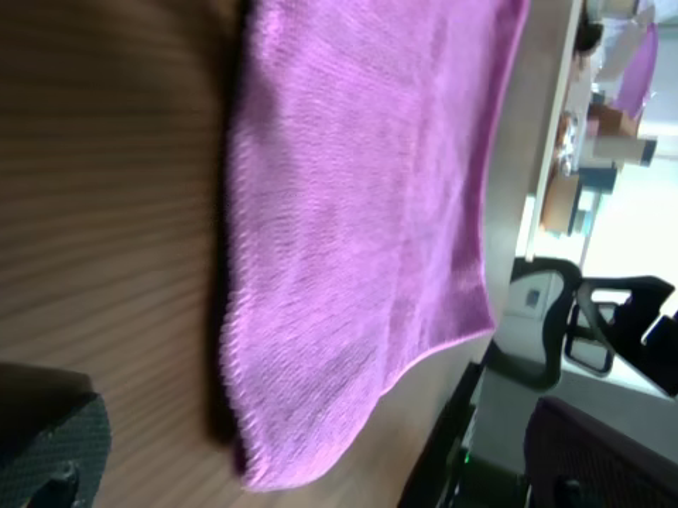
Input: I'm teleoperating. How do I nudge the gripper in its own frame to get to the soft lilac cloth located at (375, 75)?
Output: Right 2.5 cm / up 5.7 cm / forward 11.6 cm
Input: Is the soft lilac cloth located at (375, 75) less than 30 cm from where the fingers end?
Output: Yes
